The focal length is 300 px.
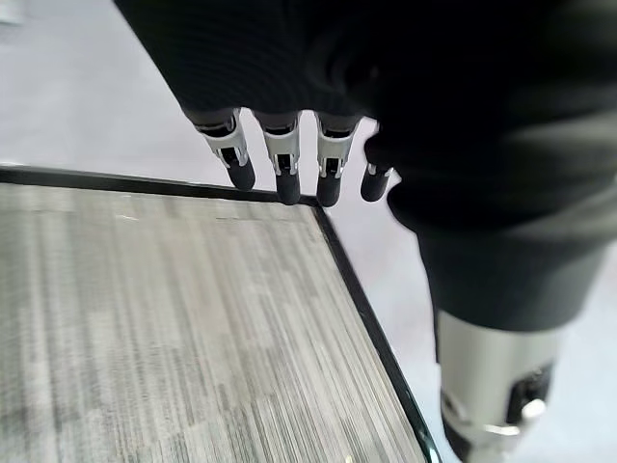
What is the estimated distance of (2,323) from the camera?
480 millimetres

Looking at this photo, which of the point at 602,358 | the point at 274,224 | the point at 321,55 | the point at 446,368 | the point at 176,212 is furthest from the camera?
the point at 274,224

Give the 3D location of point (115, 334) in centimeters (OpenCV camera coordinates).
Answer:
(-36.9, 15.9, 55.8)

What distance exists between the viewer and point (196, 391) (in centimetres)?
58.1

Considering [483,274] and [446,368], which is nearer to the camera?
[483,274]

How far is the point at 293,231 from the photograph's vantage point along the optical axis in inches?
38.09

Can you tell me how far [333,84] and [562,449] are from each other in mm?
829

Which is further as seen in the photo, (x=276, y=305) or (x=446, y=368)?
(x=276, y=305)

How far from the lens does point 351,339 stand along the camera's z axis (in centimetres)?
86.8

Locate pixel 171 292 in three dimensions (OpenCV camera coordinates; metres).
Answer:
(-0.313, 0.097, 0.656)

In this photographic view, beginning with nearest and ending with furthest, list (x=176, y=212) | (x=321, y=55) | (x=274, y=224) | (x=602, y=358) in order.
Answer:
(x=321, y=55) → (x=602, y=358) → (x=176, y=212) → (x=274, y=224)

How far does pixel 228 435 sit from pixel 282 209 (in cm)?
64.4

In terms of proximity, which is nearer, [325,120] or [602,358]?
[325,120]

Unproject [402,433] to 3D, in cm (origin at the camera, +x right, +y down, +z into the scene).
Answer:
(23.1, 49.1, 79.9)

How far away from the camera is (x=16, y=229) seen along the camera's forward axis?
0.56 m

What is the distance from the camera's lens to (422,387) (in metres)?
0.81

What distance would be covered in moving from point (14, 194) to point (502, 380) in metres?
0.83

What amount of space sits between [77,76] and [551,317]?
2.193 feet

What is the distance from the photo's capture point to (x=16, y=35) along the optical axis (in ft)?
1.33

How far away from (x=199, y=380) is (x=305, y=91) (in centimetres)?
64.1

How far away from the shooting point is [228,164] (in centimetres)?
14.0

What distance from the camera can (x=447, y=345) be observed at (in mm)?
91

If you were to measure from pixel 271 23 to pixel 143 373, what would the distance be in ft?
2.10
